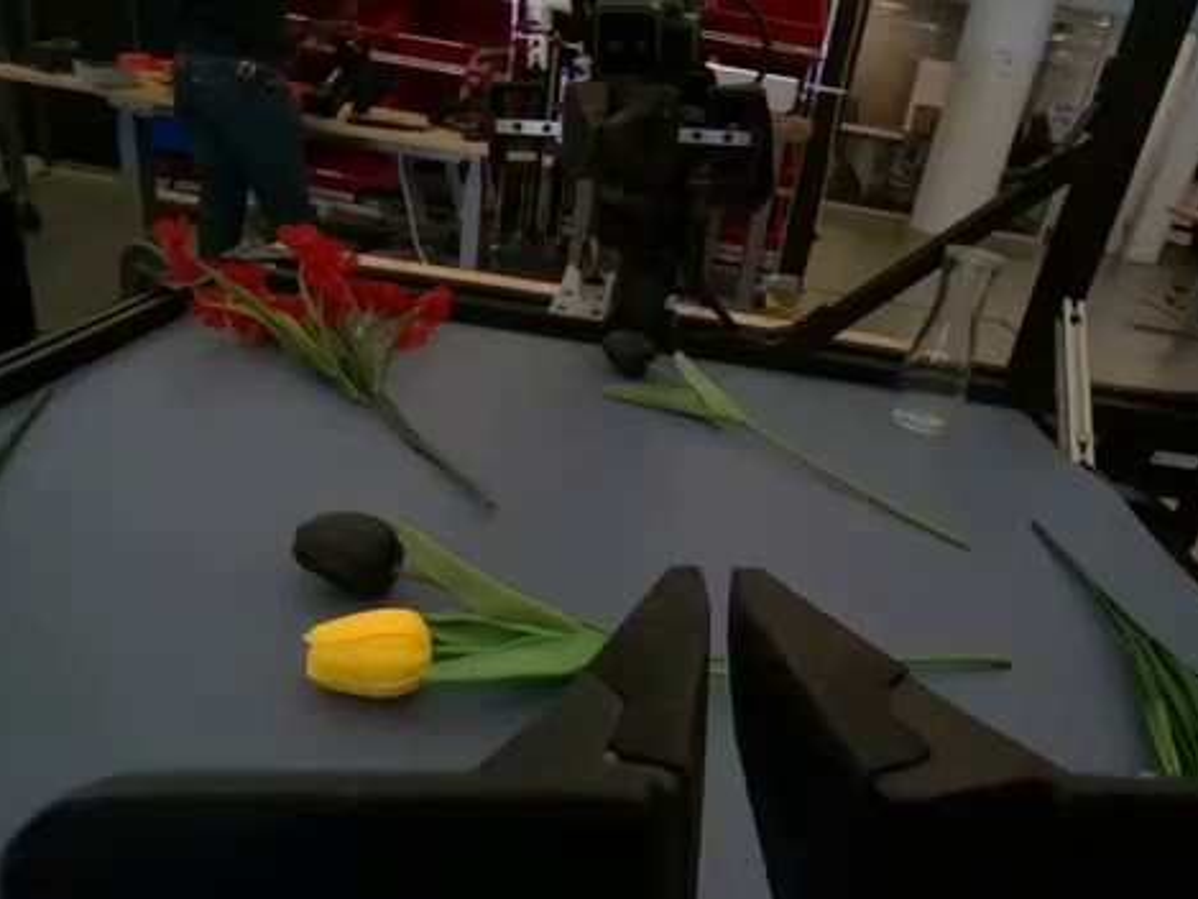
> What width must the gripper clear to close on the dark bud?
About 3.4 centimetres
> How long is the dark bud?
About 4.9 centimetres
